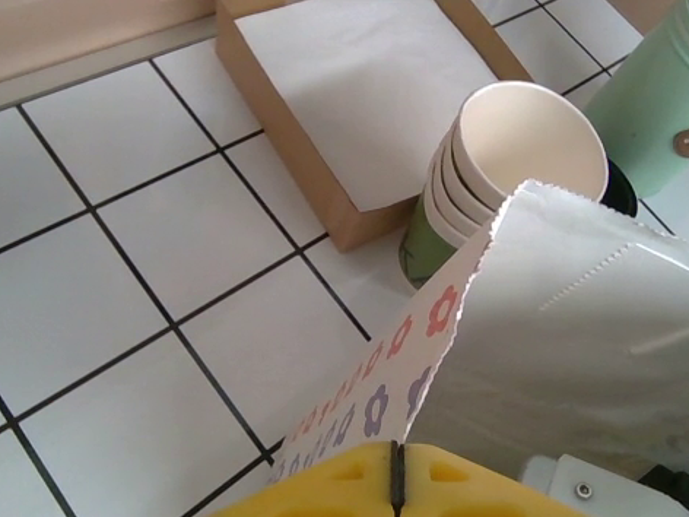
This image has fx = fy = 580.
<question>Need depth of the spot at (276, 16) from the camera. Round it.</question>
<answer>18 in.</answer>
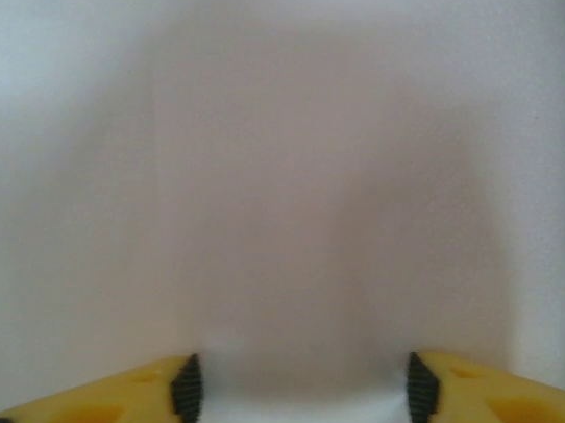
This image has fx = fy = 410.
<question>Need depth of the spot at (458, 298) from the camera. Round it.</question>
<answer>3 in.</answer>
